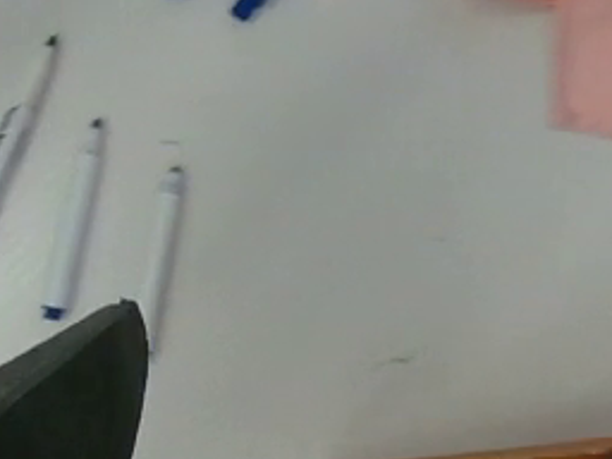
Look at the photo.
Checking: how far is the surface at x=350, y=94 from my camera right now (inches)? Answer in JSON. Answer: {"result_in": 16.9}
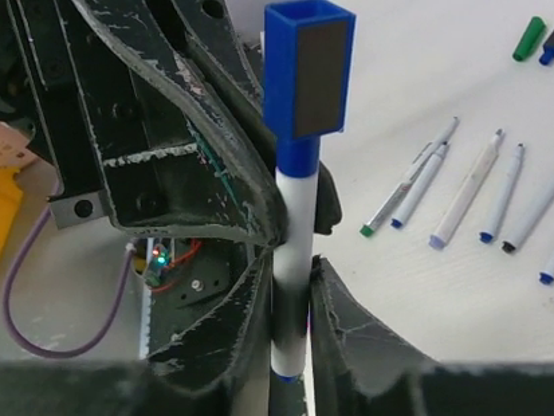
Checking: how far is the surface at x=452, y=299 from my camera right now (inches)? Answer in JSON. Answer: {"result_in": 14.7}
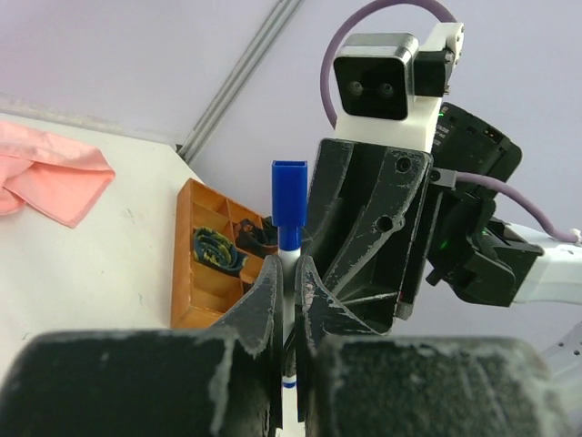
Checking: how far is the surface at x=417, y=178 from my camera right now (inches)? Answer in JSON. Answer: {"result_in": 6.9}
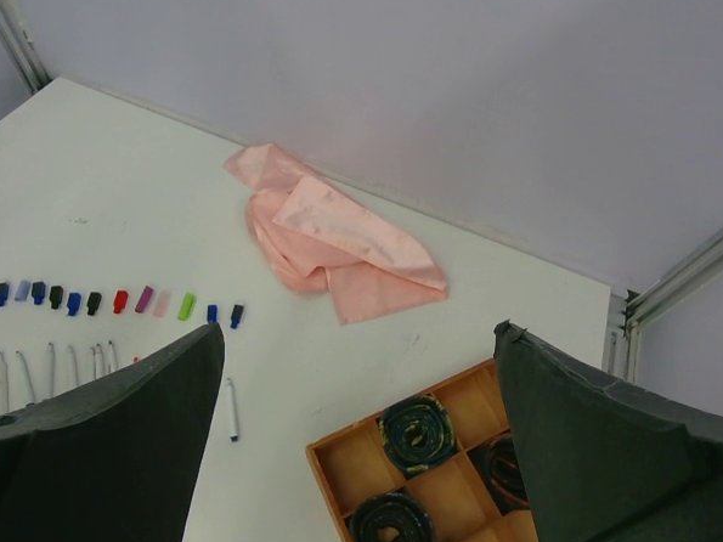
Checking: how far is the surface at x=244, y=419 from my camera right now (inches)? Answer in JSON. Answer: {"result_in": 24.2}
